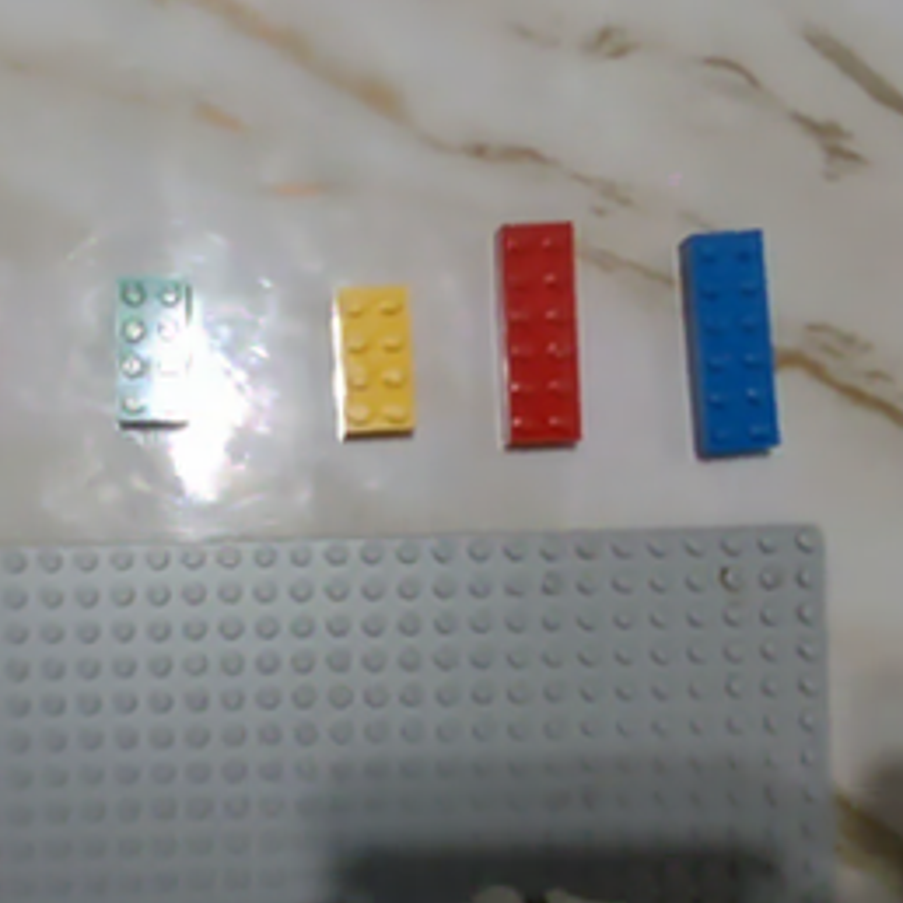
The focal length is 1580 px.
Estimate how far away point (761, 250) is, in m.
0.345
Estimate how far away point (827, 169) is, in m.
0.354
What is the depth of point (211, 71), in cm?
35.6
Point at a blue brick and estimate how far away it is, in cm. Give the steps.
Pixel: (726, 267)
Endpoints: (719, 232), (738, 452)
Size in pixels = sqrt((738 - 719)^2 + (452 - 232)^2) = 221 px
Real size ≈ 4.8 cm
Depth = focal length * real size / size in pixels = 1580 * 4.8 / 221 = 34.3 cm
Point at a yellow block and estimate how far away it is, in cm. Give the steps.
Pixel: (376, 386)
Endpoints: (370, 287), (377, 434)
Size in pixels = sqrt((377 - 370)^2 + (434 - 287)^2) = 147 px
Real size ≈ 3.2 cm
Depth = focal length * real size / size in pixels = 1580 * 3.2 / 147 = 34.4 cm
